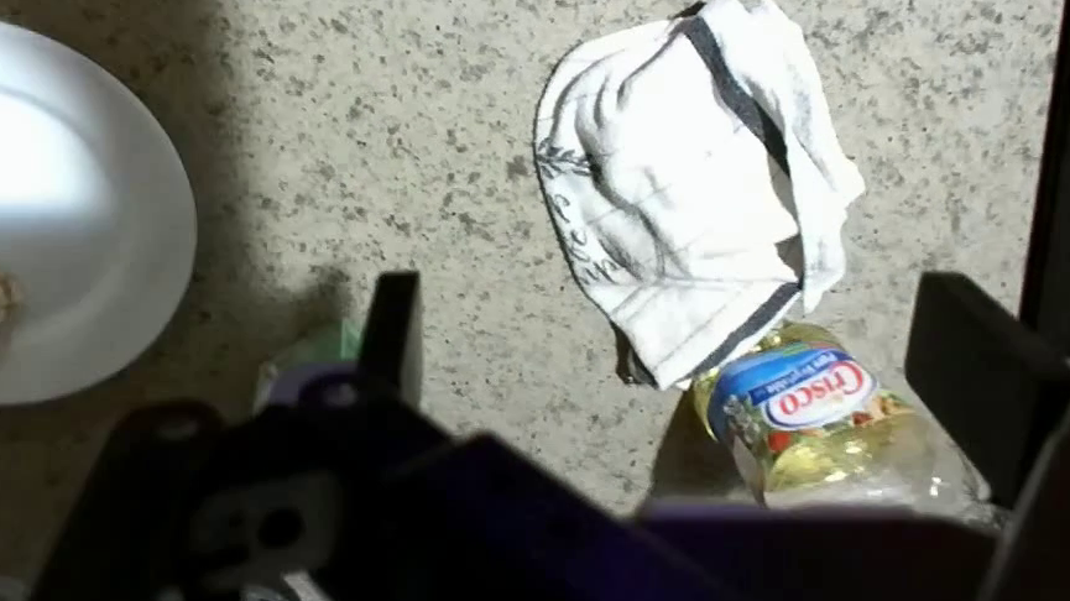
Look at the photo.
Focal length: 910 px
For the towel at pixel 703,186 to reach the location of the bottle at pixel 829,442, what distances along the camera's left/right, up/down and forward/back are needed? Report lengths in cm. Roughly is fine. 7 to the right, then 14 down, then 1 back
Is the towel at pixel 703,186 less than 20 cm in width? Yes
